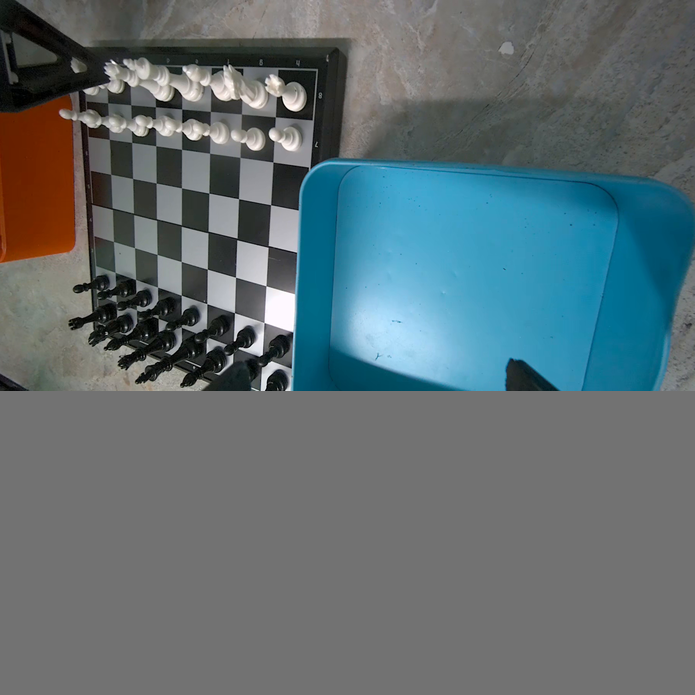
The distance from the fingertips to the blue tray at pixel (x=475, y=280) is 11.4 centimetres.
